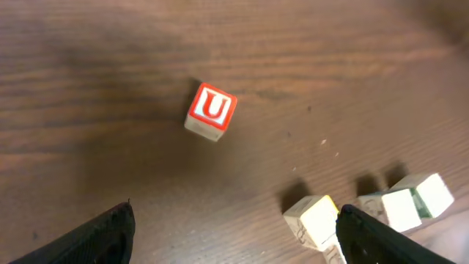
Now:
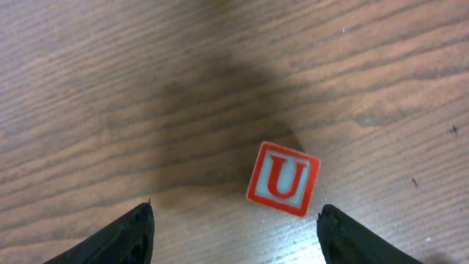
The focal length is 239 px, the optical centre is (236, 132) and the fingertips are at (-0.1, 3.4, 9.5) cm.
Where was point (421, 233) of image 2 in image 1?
[291, 165]
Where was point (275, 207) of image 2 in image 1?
[206, 122]
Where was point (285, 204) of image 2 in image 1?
[213, 122]
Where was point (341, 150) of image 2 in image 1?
[247, 110]
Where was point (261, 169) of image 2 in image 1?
[200, 98]
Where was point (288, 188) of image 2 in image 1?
[215, 112]
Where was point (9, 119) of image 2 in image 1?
out of view
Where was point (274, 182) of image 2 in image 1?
[207, 108]
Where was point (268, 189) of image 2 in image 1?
[203, 111]
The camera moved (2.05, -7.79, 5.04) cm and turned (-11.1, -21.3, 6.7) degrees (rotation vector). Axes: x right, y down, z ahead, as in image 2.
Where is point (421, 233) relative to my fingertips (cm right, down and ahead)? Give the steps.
In image 1: (291, 165)
Lens distortion: small
Without the rotation = (291, 165) rotated by (11.1, 21.3, -6.7) degrees = (400, 106)
Shift in y = 106 − 233 = -127 px
Pixels from centre = 106 − 132 = -26 px
Depth = (focal length × move down − pixels from centre × move ahead) ÷ shift = (239 × (-7.79) − (-26) × 5.04) ÷ (-127) = (-1861.81 − (-131.04)) ÷ (-127) = -1730.77 ÷ (-127) = 13.6 cm
Right of the camera ≈ 10.7 cm
Down from the camera ≈ 5.8 cm
Offset = (right, down, depth) − fingertips = (10.7, 5.8, 13.6) − (-0.1, 3.4, 9.5) = (10.8, 2.4, 4.1) cm
Between the fingers? no
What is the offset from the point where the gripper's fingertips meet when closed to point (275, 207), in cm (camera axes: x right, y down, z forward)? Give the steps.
In image 1: (206, 122)
Lens distortion: small
Without the rotation = (206, 122) rotated by (11.1, 21.3, -6.7) degrees = (293, 72)
Shift in y = 72 − 207 = -135 px
Pixels from centre = 72 − 132 = -60 px
Depth = (focal length × move down − pixels from centre × move ahead) ÷ shift = (239 × (-7.79) − (-60) × 5.04) ÷ (-135) = (-1861.81 − (-302.4)) ÷ (-135) = -1559.41 ÷ (-135) = 11.6 cm
Right of the camera = (x − centre x) × depth ÷ focal length = (275 − 236) × 11.6 ÷ 239 = 1.9 cm
Down from the camera = (y − centre y) × depth ÷ focal length = (207 − 132) × 11.6 ÷ 239 = 3.6 cm
Offset = (right, down, depth) − fingertips = (1.9, 3.6, 11.6) − (-0.1, 3.4, 9.5) = (2.0, 0.2, 2.1) cm
Between the fingers? no
